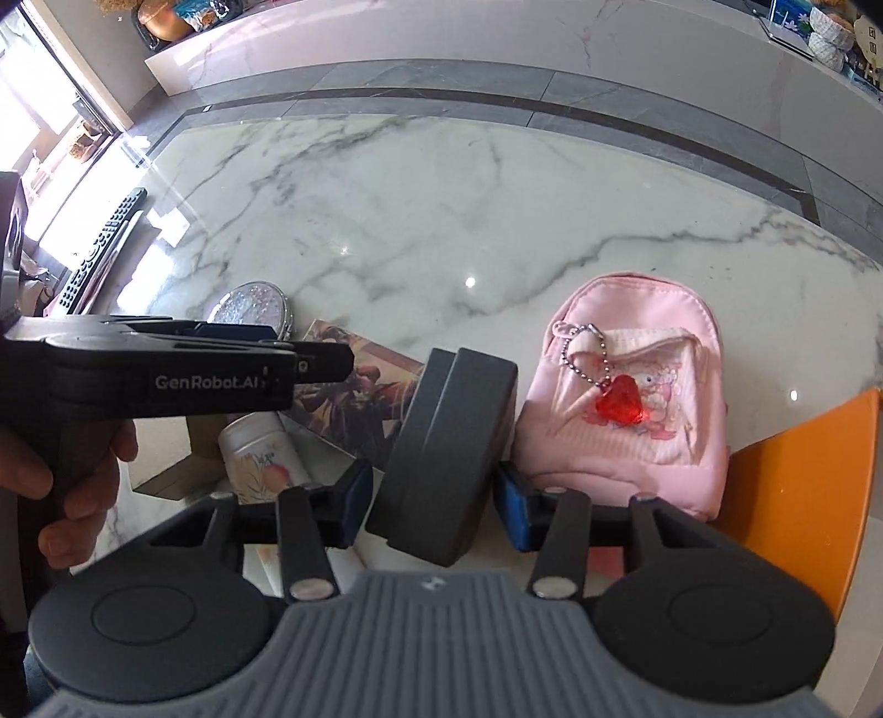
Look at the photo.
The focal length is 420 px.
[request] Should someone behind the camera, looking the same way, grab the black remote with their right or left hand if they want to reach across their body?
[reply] right
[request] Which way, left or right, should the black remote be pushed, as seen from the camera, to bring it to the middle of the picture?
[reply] right
